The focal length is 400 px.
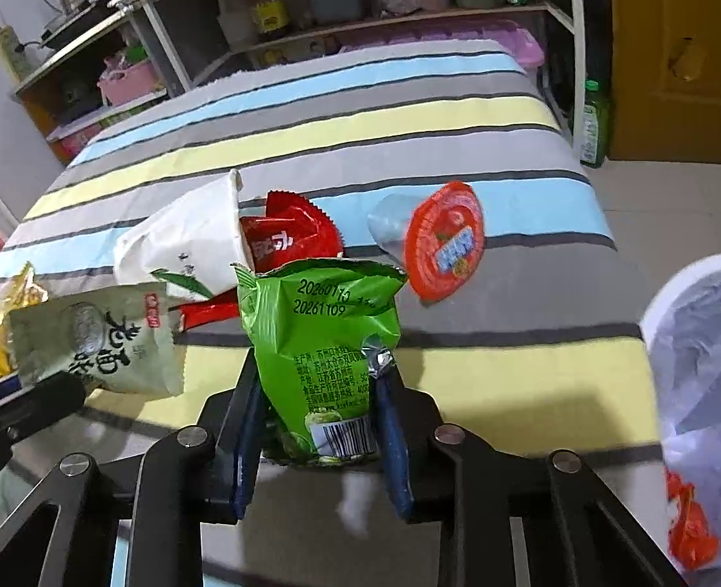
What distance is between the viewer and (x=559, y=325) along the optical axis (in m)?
0.147

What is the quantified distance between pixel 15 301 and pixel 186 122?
0.264 metres

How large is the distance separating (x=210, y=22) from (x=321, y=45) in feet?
1.205

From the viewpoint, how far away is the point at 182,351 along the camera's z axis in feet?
0.599

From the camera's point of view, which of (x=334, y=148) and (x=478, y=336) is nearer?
(x=478, y=336)

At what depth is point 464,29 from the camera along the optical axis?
89.7 centimetres

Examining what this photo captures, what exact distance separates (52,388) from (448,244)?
0.557 ft

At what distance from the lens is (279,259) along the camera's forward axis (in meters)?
0.200

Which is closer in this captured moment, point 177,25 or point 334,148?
point 334,148

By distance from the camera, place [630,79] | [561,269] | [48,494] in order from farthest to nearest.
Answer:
[630,79], [561,269], [48,494]

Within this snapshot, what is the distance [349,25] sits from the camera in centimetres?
92.4

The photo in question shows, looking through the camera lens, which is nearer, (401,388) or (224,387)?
(401,388)

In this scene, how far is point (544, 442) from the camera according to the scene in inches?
4.78

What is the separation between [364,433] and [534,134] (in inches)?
8.53

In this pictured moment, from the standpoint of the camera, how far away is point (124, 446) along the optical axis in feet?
0.501

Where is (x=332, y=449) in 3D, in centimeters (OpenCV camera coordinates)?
(-0.7, 4.3, 10.3)

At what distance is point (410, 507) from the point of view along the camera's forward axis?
0.231 ft

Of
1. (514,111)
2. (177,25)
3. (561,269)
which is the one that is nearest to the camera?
(561,269)

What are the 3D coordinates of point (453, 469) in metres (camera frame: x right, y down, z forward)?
(0.020, 0.036, 0.075)

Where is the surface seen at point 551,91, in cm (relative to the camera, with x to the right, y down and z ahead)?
(64.5, -63.5, 106.0)

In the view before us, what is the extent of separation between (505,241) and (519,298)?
1.29 inches

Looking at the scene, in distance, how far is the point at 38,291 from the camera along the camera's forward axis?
22.3cm

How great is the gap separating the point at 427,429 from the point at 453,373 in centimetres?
6.3
